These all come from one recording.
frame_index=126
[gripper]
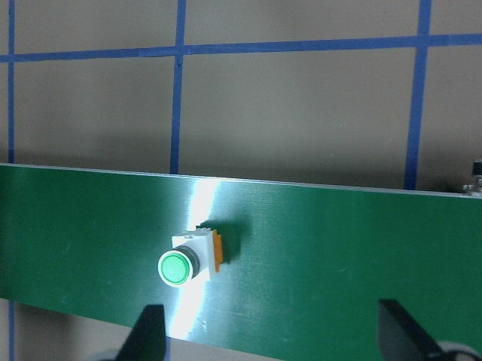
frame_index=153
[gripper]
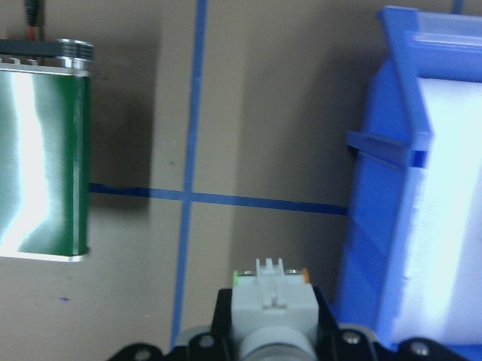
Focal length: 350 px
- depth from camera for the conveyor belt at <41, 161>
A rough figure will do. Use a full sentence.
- From where the picture was taken, the conveyor belt at <41, 161> is about 0.28 m away.
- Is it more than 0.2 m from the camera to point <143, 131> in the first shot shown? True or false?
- True
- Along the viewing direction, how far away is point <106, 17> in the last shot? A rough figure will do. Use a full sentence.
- The camera is separated from point <106, 17> in the last shot by 0.33 m.
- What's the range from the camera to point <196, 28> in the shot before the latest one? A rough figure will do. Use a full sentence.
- As far as I can tell, point <196, 28> in the shot before the latest one is 0.38 m from the camera.
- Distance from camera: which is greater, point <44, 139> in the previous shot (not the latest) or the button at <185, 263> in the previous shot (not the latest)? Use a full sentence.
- Between point <44, 139> in the previous shot (not the latest) and the button at <185, 263> in the previous shot (not the latest), the greater distance from the camera belongs to point <44, 139> in the previous shot (not the latest).
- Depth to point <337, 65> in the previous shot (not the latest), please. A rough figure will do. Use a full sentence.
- In camera coordinates, point <337, 65> in the previous shot (not the latest) has a depth of 0.34 m.
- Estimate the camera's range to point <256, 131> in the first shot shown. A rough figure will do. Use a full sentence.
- In camera coordinates, point <256, 131> in the first shot shown has a depth of 0.36 m.
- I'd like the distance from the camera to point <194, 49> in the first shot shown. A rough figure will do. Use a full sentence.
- In camera coordinates, point <194, 49> in the first shot shown has a depth of 0.38 m.
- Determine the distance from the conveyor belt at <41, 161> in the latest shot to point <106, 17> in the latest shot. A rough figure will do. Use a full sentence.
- A string stretched from the conveyor belt at <41, 161> in the latest shot to point <106, 17> in the latest shot would measure 0.15 m.
